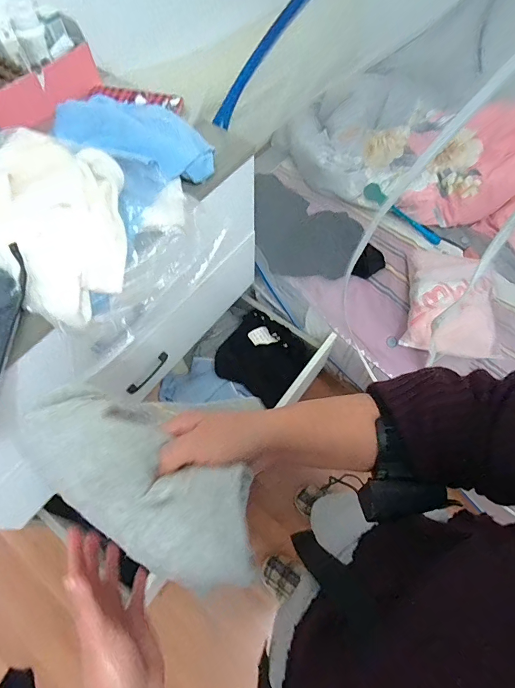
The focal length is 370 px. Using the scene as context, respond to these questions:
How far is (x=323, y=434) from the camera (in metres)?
0.322

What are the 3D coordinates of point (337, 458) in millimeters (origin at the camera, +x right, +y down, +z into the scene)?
(71, 102, 330)

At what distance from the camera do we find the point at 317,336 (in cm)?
106.4

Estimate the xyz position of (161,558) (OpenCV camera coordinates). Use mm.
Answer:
(-77, 171, 298)

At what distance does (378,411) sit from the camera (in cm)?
33.0

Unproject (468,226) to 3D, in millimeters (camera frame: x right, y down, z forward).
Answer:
(676, -375, 1193)

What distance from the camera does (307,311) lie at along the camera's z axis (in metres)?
1.051

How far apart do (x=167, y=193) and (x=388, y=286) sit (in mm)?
745

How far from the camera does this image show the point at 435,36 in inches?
46.28

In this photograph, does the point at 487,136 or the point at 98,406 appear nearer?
the point at 98,406

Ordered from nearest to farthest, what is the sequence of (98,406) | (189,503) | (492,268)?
1. (189,503)
2. (98,406)
3. (492,268)

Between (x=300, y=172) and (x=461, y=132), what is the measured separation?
51.1 centimetres

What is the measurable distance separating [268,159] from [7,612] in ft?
5.504

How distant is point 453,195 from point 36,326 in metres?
1.199

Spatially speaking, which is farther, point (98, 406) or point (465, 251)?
point (465, 251)

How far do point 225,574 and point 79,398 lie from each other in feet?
0.645

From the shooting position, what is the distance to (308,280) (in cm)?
106.8

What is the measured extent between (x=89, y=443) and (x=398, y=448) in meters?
0.257

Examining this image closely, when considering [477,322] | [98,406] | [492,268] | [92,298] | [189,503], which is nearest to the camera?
[189,503]

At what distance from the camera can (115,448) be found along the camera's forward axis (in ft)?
0.977

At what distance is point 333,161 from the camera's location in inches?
45.62

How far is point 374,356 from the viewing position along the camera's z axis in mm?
1016
